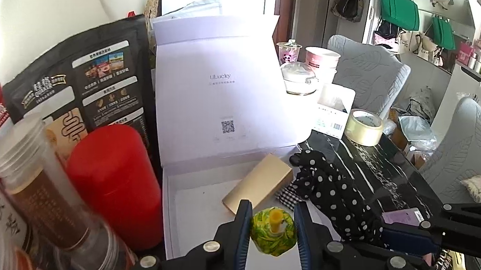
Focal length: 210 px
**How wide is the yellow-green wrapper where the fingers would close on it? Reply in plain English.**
Measured across, the yellow-green wrapper comes to 2.3cm.

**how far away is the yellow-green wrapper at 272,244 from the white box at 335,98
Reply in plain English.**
The white box at 335,98 and the yellow-green wrapper at 272,244 are 42.5cm apart.

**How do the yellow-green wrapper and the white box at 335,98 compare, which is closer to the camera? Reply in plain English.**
Looking at the yellow-green wrapper and the white box at 335,98, the camera sits closer to the yellow-green wrapper.

